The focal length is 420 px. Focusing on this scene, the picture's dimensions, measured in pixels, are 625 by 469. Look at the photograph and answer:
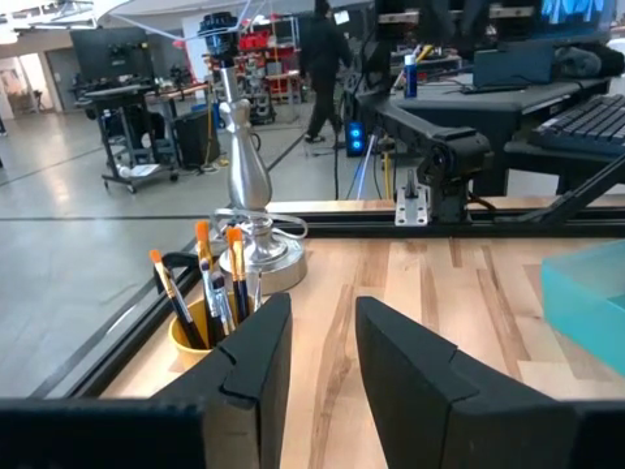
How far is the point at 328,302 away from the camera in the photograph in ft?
1.760

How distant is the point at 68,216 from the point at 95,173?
142.9 centimetres

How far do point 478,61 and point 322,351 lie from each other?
927mm

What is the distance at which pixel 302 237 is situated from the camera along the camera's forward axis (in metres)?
0.705

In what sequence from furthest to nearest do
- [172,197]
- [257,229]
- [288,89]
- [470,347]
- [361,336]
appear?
1. [288,89]
2. [172,197]
3. [257,229]
4. [470,347]
5. [361,336]

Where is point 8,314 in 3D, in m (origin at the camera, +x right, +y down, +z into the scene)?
(-1.676, 0.441, 2.194)

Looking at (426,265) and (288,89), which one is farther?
(288,89)

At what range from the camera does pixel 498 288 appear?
531mm

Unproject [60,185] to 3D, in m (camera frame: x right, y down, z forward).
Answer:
(-2.857, -0.553, 4.579)

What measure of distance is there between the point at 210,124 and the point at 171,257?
13.703 ft

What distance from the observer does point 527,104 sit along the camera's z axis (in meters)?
0.887

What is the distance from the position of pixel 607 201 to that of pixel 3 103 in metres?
6.532

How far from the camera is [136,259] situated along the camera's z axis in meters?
2.665

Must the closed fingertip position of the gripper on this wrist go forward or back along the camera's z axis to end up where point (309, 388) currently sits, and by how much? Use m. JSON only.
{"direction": "forward", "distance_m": 0.294}

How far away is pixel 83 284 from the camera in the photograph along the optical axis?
7.970 ft

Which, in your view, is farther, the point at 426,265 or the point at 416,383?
the point at 426,265

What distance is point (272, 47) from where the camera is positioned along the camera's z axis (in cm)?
513.7

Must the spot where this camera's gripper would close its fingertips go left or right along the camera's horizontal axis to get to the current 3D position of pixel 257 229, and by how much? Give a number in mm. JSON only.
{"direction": "left", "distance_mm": 80}

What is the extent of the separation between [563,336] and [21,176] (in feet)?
19.860

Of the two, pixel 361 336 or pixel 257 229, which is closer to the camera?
pixel 361 336

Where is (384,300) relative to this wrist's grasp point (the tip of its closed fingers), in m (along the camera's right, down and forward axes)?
(0.086, 0.062, 0.422)

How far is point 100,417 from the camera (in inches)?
1.34

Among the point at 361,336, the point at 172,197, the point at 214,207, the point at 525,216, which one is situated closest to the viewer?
the point at 361,336

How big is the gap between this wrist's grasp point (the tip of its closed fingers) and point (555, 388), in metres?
0.361

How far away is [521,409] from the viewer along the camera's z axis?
45mm

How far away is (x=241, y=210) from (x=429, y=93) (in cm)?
72.8

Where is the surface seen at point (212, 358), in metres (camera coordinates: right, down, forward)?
(-0.017, 0.021, 0.070)
